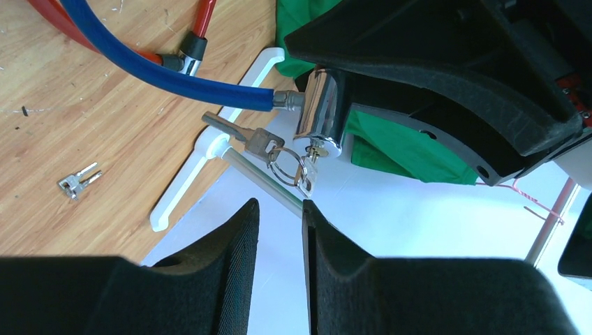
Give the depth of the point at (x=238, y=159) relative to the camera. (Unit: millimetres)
485 mm
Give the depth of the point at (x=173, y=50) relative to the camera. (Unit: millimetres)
310 mm
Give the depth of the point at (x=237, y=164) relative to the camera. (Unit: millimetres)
485 mm
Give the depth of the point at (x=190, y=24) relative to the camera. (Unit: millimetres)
307 mm
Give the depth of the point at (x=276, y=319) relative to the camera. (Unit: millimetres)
623 mm
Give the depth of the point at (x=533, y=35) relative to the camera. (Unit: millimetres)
111 mm
